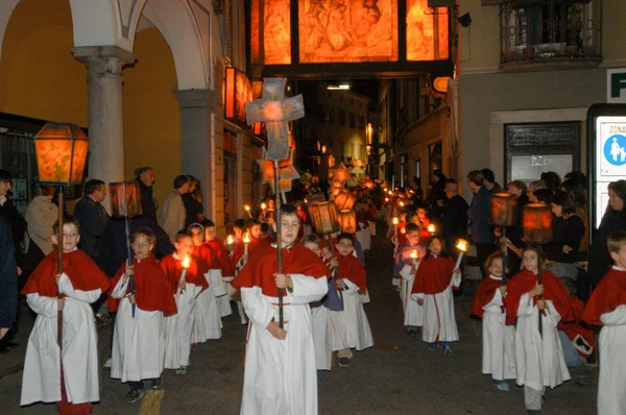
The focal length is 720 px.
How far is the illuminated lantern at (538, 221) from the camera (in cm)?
670.3
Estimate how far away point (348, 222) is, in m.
8.98
